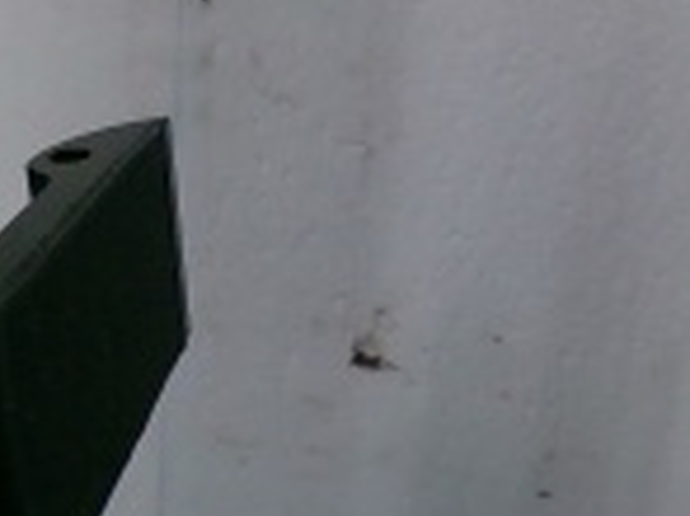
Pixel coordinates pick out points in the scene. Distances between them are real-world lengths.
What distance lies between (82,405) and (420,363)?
0.117 m

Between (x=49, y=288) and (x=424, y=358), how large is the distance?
0.406 ft

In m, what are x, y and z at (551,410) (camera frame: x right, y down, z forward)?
(0.040, 0.029, 0.194)

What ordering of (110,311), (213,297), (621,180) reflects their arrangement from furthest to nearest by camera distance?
(213,297) > (621,180) > (110,311)

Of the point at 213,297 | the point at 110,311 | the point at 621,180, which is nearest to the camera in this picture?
the point at 110,311

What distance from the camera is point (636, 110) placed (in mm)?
179

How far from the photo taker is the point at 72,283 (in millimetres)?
85

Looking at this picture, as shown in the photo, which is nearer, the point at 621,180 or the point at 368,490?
the point at 621,180

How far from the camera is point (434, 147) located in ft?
0.618

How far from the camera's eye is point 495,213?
188 mm

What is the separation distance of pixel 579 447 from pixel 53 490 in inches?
5.22

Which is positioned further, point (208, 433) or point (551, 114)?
point (208, 433)

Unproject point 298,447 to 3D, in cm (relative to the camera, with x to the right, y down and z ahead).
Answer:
(-0.8, 3.7, 20.6)

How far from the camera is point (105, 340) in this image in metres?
0.091

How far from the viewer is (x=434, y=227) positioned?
7.54 inches

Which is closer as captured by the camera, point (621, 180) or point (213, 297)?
point (621, 180)

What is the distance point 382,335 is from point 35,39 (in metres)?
0.088

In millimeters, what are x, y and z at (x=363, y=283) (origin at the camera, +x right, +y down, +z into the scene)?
(4, 5, 197)

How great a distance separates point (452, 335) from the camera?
0.640ft

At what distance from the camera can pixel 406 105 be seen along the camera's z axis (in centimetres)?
18.8

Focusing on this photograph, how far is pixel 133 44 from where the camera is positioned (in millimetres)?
197

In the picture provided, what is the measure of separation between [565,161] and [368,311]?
0.047 m
